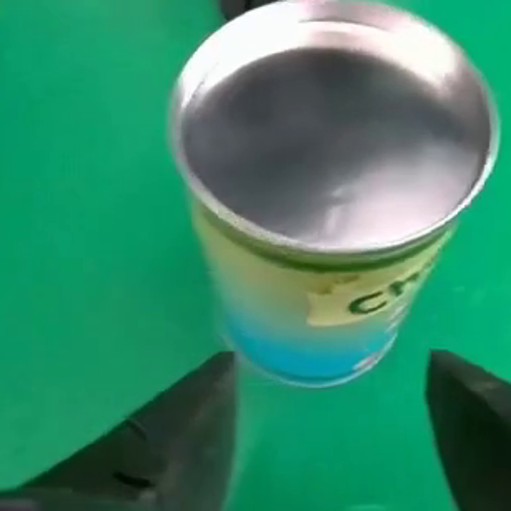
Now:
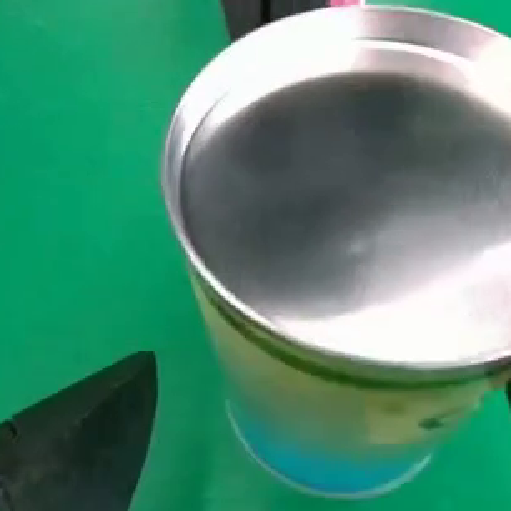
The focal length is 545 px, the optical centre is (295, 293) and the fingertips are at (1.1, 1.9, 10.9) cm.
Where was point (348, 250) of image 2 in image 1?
[313, 186]
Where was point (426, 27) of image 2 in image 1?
[371, 14]
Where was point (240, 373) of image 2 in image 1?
[241, 285]
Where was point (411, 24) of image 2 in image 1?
[362, 12]
